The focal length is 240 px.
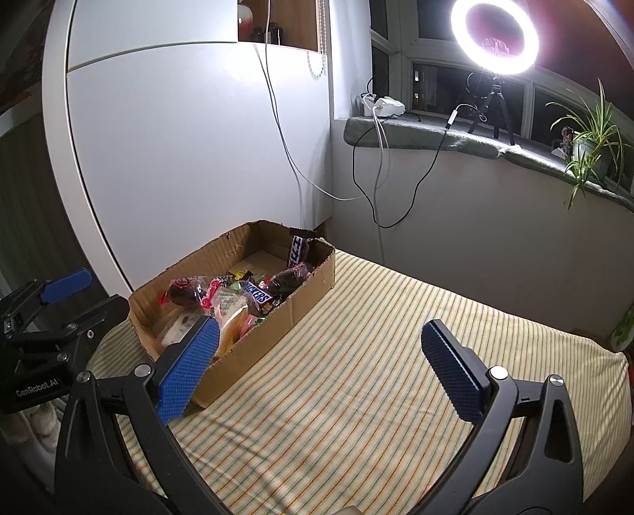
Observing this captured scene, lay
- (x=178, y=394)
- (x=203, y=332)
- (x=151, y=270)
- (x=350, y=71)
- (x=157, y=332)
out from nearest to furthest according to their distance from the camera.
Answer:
(x=178, y=394) → (x=203, y=332) → (x=157, y=332) → (x=151, y=270) → (x=350, y=71)

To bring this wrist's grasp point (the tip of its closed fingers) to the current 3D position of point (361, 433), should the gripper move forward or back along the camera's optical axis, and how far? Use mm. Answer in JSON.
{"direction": "forward", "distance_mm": 51}

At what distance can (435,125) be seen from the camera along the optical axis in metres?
0.570

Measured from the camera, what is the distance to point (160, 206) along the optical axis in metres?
0.321

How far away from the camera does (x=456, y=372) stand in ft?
0.230

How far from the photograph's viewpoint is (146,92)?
0.226 m

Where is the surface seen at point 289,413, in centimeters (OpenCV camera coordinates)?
(-2.9, 15.9, 19.9)

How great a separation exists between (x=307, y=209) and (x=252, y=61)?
425mm

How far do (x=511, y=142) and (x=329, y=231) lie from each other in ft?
2.154

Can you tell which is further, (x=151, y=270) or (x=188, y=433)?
(x=151, y=270)

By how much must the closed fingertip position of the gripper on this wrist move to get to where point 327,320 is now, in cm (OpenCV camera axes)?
(0.9, 5.2, 17.1)

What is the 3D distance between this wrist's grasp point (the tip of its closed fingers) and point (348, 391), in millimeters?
144

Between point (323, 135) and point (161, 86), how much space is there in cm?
46.4

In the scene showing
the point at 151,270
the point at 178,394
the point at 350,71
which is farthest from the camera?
the point at 350,71

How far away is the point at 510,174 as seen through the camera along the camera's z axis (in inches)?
16.73

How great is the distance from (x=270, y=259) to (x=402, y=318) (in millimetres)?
228

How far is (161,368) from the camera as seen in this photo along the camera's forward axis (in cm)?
6.4

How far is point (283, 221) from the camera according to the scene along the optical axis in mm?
607

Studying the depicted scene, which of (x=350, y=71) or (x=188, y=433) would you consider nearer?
(x=188, y=433)

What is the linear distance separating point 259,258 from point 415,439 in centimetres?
34.6

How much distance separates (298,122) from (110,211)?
452 millimetres

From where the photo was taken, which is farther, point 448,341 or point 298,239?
point 298,239

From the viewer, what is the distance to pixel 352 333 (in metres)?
0.282

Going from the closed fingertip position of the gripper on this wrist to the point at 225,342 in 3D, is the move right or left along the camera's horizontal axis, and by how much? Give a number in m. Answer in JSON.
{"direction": "left", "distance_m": 0.101}

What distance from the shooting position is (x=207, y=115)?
1.096 ft

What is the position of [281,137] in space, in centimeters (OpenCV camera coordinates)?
(-8.5, -25.3, 50.1)

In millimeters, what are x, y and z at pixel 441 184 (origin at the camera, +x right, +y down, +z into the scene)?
(310, -168, 547)
